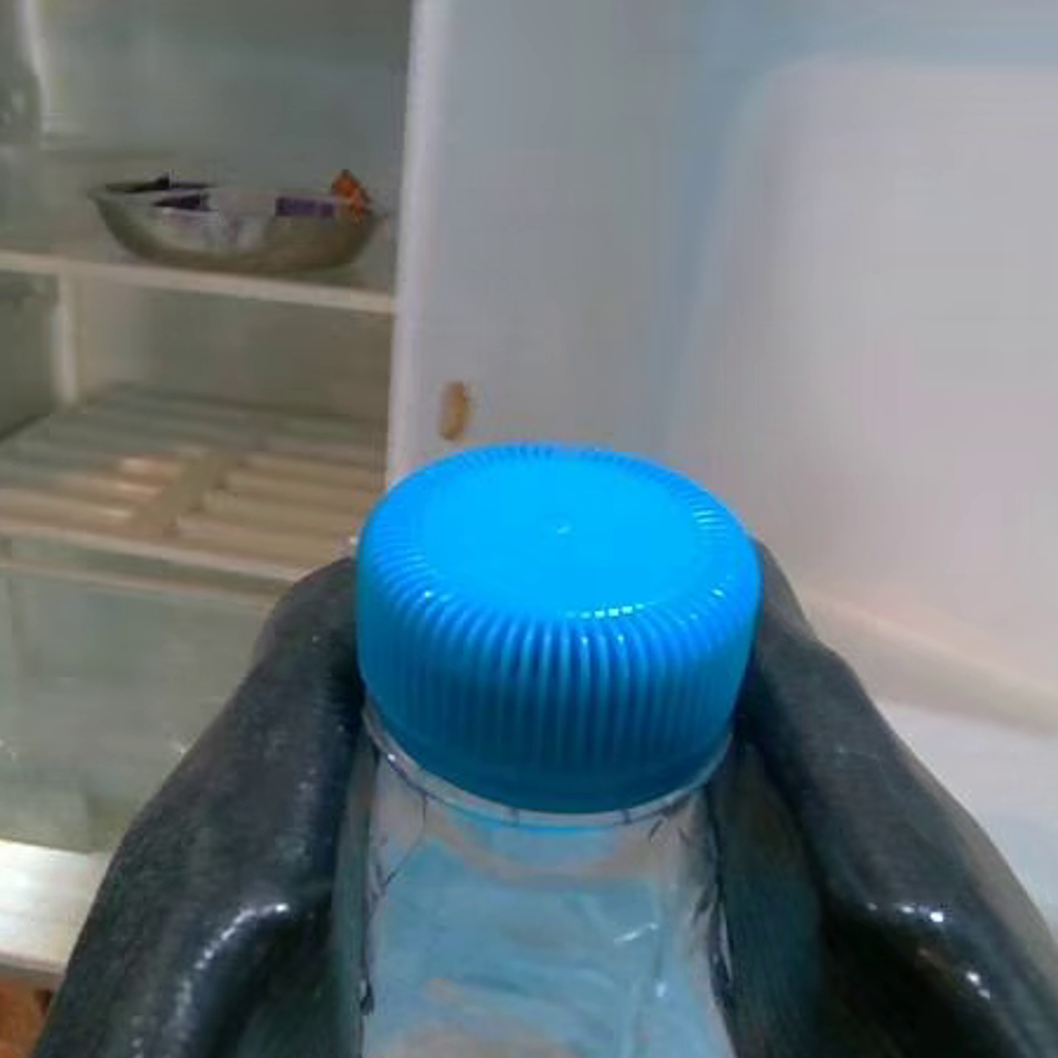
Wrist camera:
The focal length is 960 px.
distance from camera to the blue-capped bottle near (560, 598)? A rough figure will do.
~6 cm
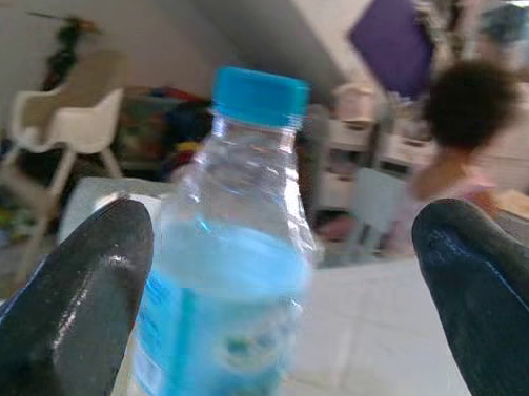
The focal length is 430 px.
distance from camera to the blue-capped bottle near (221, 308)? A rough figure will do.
~14 cm
